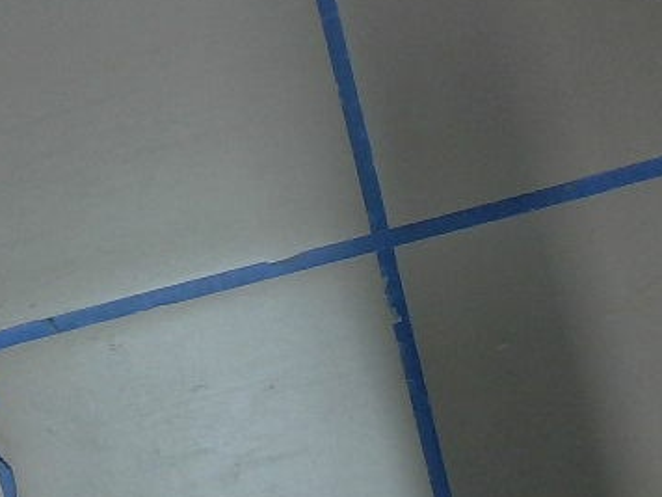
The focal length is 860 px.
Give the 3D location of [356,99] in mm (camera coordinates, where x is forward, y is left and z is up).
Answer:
(473, -13, 81)

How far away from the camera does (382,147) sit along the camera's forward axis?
1.561 ft

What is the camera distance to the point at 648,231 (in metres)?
0.49

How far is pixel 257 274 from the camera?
48.0 cm

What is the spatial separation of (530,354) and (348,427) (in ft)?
0.36

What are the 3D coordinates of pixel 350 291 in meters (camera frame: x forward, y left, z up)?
(0.483, -0.011, -0.024)

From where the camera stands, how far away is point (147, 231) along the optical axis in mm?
475

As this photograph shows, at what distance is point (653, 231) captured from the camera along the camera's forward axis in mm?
487

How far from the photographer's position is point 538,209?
48.3 cm

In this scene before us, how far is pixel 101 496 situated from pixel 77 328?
10.0 centimetres

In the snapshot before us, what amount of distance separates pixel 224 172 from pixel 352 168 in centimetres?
7.1

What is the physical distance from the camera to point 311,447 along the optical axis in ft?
1.61

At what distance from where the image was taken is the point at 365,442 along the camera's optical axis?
0.49m

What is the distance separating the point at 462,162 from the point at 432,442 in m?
0.16

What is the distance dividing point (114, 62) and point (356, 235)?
0.531ft

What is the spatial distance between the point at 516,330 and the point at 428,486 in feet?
0.34

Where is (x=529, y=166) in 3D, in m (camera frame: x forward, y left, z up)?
(0.480, -0.108, 0.045)

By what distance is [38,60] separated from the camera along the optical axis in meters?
0.46
